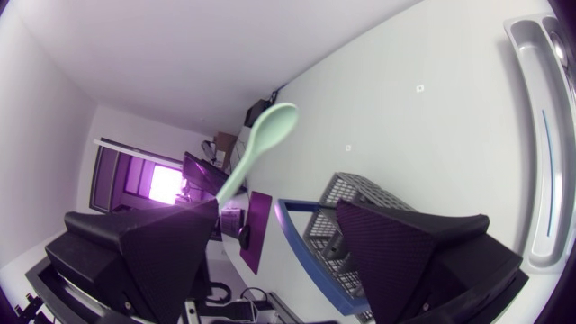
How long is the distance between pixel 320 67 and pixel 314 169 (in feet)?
1.292

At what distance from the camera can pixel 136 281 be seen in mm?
37

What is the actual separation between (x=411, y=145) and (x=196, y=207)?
38.3 cm

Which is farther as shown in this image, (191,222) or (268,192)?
(268,192)

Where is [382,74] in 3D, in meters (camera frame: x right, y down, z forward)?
(0.255, -0.192, 0.435)

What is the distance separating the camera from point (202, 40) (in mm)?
729

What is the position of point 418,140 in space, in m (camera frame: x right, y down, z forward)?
(0.259, -0.020, 0.320)

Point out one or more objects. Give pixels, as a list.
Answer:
- spoon (265, 130)

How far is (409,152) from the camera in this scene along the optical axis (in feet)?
1.089

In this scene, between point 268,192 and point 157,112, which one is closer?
point 268,192

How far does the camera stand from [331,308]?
0.367 m

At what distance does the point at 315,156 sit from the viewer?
0.617 meters

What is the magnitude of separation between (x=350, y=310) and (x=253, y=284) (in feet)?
2.495

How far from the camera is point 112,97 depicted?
1.611 meters

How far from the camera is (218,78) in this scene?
41.97 inches

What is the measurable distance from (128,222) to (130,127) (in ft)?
10.052

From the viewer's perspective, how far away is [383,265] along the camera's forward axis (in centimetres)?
5.9

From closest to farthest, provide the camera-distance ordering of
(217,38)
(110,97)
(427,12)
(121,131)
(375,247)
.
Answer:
(375,247)
(427,12)
(217,38)
(110,97)
(121,131)
